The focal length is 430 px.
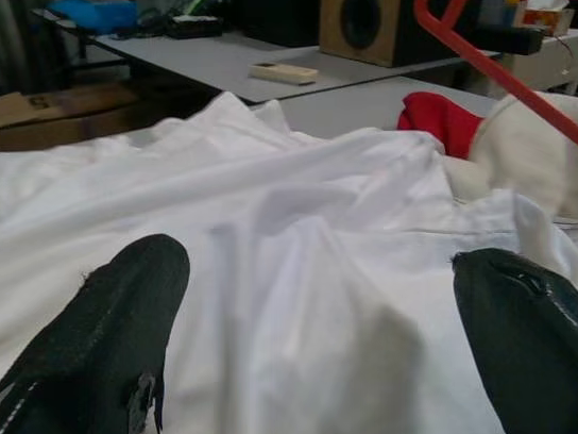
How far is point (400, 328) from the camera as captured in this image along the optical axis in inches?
5.06

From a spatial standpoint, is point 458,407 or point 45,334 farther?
point 458,407

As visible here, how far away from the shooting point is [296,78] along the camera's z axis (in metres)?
0.733

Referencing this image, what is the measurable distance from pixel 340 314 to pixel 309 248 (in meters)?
0.029

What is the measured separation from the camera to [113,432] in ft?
0.219

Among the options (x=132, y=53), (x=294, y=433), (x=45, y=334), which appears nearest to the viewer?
(x=45, y=334)

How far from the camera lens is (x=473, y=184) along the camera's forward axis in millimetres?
287

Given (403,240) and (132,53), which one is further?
(132,53)

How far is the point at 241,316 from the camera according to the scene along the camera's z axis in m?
0.129

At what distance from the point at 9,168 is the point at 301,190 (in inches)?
11.52

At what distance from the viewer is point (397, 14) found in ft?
2.606

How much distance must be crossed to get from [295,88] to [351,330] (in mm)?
627

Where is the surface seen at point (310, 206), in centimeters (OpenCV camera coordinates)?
(0.9, -0.4, 18.5)

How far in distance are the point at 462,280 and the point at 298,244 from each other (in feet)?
0.228

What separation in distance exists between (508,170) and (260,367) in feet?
0.856

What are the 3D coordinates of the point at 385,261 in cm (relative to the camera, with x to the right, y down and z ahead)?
(3.5, 1.6, 15.8)

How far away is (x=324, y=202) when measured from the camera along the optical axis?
0.624 ft

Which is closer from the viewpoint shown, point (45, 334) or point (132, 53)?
point (45, 334)

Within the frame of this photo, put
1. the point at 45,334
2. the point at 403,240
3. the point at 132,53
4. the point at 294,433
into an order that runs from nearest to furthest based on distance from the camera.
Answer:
the point at 45,334, the point at 294,433, the point at 403,240, the point at 132,53

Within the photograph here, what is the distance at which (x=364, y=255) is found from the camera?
0.524 ft

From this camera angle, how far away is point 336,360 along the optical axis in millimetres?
125

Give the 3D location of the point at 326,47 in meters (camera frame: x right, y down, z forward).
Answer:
(0.079, -0.354, 0.923)

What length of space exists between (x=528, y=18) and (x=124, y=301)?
128.0cm
